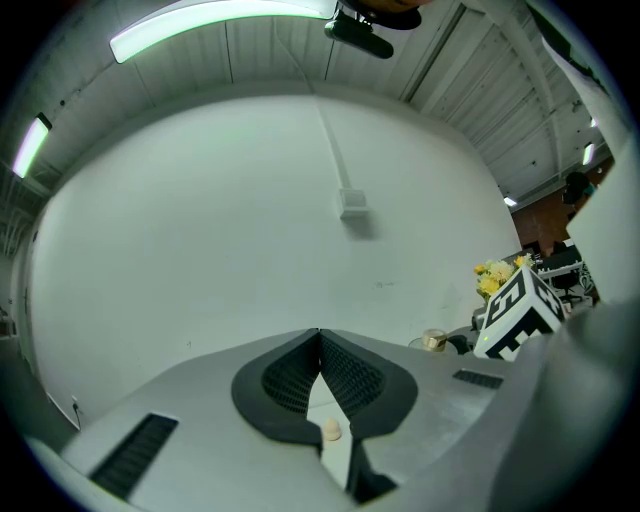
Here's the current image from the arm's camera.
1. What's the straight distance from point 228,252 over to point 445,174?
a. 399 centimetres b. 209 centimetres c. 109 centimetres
c
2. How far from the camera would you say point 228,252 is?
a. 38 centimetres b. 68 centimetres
a
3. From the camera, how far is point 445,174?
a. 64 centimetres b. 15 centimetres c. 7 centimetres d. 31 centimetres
a
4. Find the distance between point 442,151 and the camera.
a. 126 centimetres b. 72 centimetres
b
